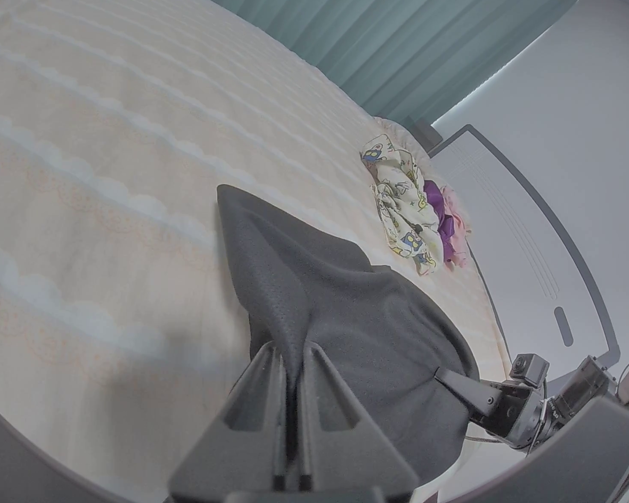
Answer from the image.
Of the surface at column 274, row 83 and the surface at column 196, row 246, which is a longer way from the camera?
the surface at column 274, row 83
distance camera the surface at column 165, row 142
145 mm
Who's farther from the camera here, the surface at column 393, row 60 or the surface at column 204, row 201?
the surface at column 393, row 60
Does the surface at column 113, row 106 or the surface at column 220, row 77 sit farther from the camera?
the surface at column 220, row 77
